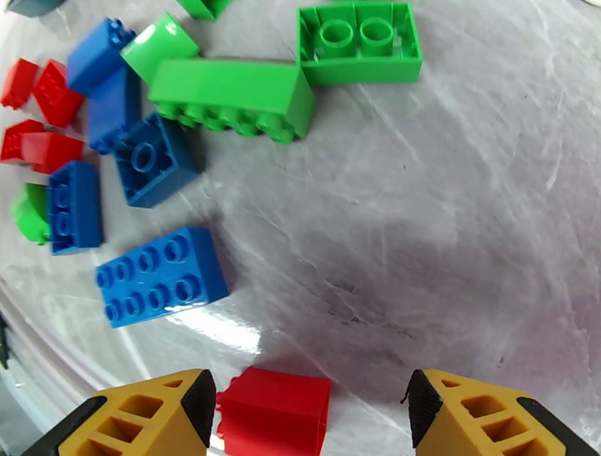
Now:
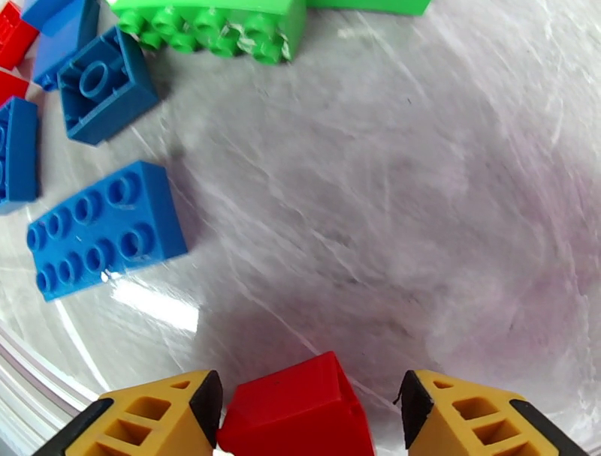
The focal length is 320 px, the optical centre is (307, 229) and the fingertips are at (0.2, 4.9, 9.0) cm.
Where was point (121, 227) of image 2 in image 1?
[174, 277]
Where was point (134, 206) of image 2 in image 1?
[185, 262]
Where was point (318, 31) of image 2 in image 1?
[325, 107]
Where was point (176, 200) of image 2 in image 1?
[218, 254]
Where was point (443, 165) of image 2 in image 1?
[435, 222]
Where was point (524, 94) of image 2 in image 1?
[519, 142]
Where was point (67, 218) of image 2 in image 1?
[131, 267]
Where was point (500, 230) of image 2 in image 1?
[490, 275]
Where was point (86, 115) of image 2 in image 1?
[140, 188]
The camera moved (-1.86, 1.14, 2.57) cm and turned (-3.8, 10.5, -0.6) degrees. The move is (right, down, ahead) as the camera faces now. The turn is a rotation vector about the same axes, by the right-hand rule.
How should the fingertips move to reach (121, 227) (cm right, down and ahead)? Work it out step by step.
Same point in image 1: (174, 277)
Lens distortion: too large to triangulate
Depth by eye ≈ 8.3 cm
Right of the camera ≈ -5.6 cm
Down from the camera ≈ -0.1 cm
Offset = (right, down, depth) - fingertips = (-5.6, -0.1, 8.3) - (0.2, 4.9, 9.0) = (-5.8, -5.0, -0.7) cm
Between the fingers? no
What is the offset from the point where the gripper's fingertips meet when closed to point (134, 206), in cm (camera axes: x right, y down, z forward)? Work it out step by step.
Same point in image 1: (185, 262)
Lens distortion: too large to triangulate
Depth by eye ≈ 8.3 cm
Right of the camera ≈ -5.1 cm
Down from the camera ≈ -0.7 cm
Offset = (right, down, depth) - fingertips = (-5.1, -0.7, 8.3) - (0.2, 4.9, 9.0) = (-5.3, -5.6, -0.7) cm
Between the fingers? no
